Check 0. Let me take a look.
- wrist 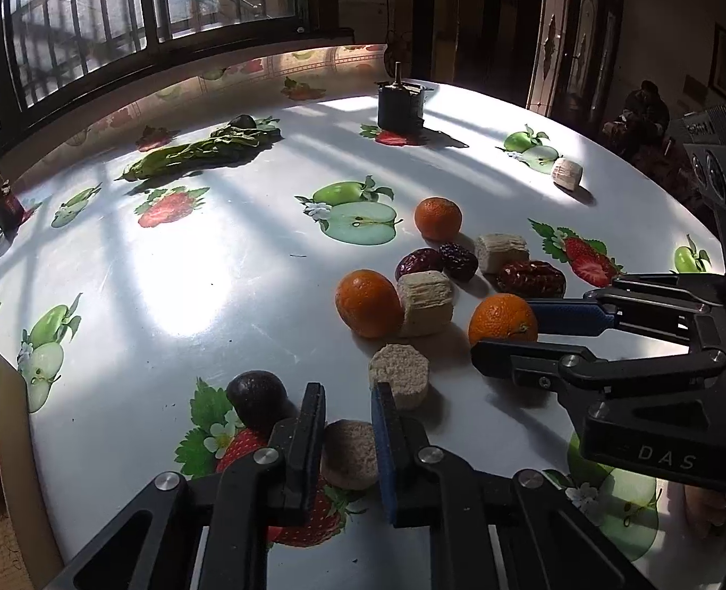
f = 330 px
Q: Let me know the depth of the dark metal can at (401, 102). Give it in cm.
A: About 34.1cm
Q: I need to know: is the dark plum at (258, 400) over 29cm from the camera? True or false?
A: False
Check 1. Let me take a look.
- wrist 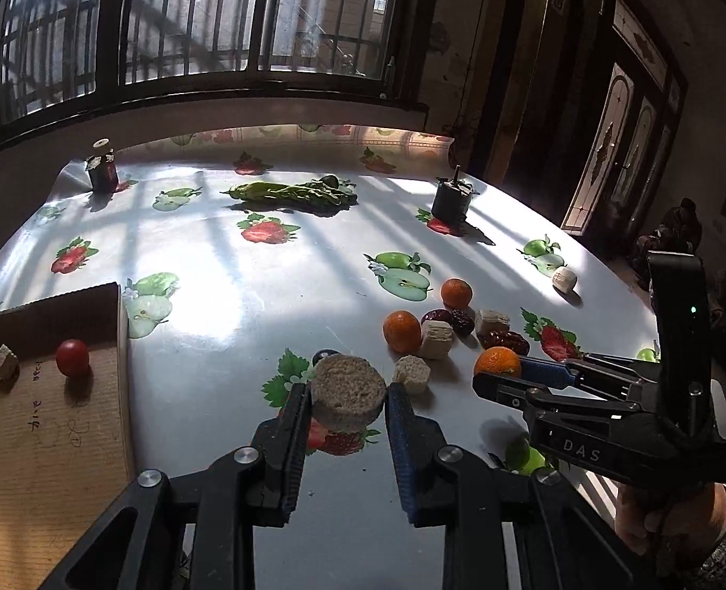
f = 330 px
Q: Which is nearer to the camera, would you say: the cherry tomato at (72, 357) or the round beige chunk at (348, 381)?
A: The round beige chunk
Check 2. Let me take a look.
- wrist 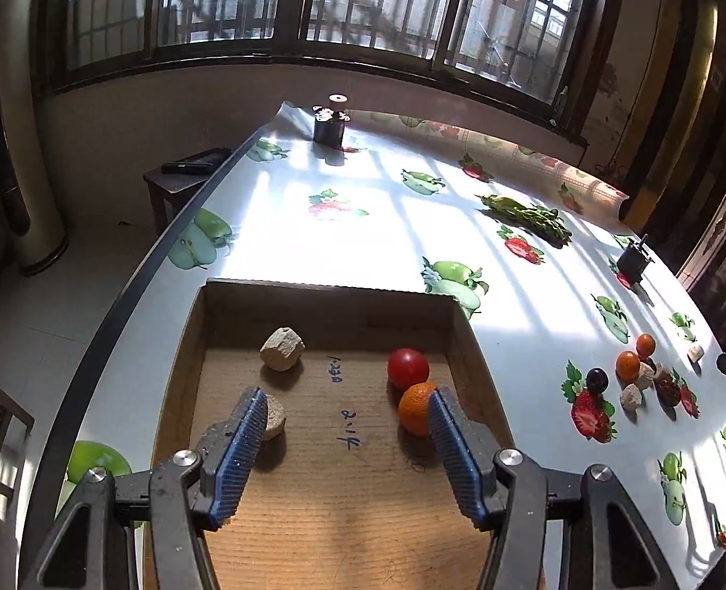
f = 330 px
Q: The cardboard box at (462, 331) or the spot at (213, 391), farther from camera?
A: The cardboard box at (462, 331)
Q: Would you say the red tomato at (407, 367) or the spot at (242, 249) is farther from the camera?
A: The spot at (242, 249)
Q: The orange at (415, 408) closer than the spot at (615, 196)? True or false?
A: True
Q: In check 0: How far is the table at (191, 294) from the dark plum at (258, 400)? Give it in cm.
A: About 10.0cm
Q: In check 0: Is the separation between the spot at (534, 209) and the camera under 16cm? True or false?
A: False
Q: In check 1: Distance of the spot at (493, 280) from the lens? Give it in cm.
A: About 39.1cm
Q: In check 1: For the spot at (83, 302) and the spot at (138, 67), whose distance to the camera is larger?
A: The spot at (138, 67)
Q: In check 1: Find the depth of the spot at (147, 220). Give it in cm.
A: About 37.6cm
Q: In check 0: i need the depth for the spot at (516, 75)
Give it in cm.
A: About 175.2cm
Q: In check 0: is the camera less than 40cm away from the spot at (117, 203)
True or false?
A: True
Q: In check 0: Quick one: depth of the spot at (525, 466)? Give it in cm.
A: About 12.0cm
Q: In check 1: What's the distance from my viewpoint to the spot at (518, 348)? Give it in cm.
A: About 26.5cm
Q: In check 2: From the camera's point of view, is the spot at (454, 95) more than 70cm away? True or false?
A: True
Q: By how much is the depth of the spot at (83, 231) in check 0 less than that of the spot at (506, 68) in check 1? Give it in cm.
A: 86.0cm
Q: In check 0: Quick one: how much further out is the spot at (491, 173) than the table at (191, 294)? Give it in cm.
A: About 11.9cm
